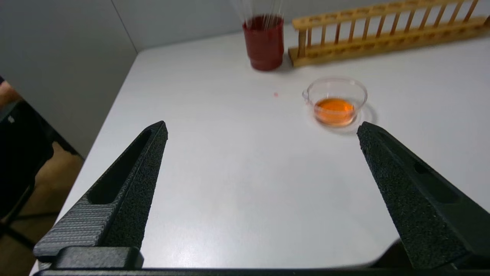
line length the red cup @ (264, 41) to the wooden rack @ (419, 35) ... 310 millimeters
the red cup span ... 110 millimeters
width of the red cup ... 74 millimeters
